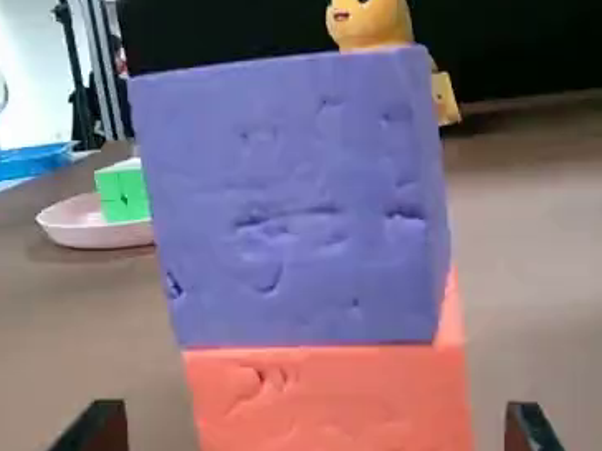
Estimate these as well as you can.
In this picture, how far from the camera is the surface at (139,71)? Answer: 1.377 metres
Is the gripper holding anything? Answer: Nothing visible between its tips is clearly gripped
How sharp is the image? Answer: Somewhat blurry and soft
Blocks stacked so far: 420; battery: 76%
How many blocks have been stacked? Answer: 420 blocks
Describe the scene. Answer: A dented purple block sits on top of an orange-red block in the middle of the view, on a brownish surface. Behind them are a yellow figure with a smiling face and a pale pink dish with a green block. Two dark gripper tips show at the bottom edges, and the background is black with a bright area at the left.
